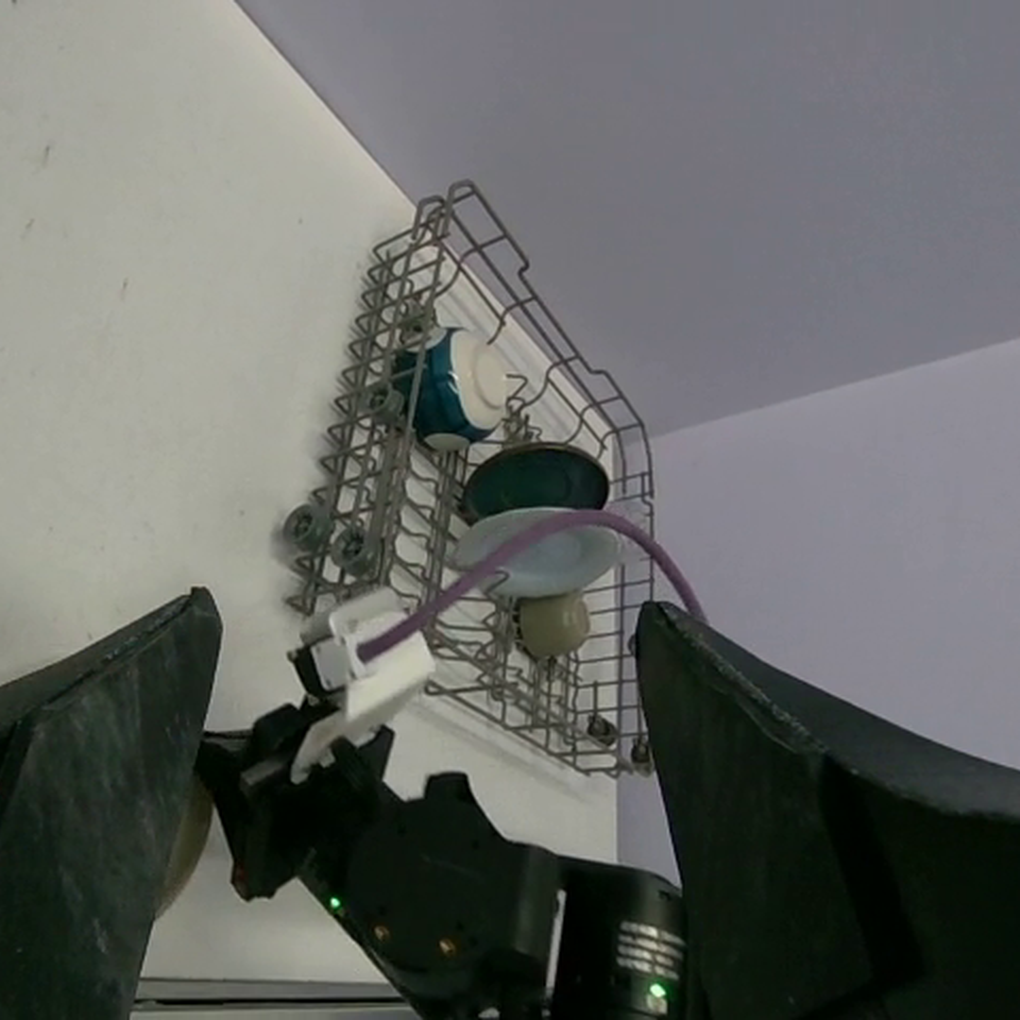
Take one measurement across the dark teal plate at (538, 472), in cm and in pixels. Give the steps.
Physical size ≈ 13.2 cm
Edge pixels: (465, 486), (605, 472)
Size in pixels = √((605 - 465)² + (486 - 472)²) = 141 px
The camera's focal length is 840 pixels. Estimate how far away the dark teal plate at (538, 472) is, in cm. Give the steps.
Depth = focal length × physical size / size in pixels = 840 × 13.2 / 141 = 78.6 cm
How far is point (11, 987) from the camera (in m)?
0.08
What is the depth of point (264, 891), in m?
0.39
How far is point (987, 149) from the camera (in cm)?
74.0
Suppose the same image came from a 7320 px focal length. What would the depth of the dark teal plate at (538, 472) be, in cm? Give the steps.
Depth = focal length × physical size / size in pixels = 7320 × 13.2 / 141 = 685.3 cm
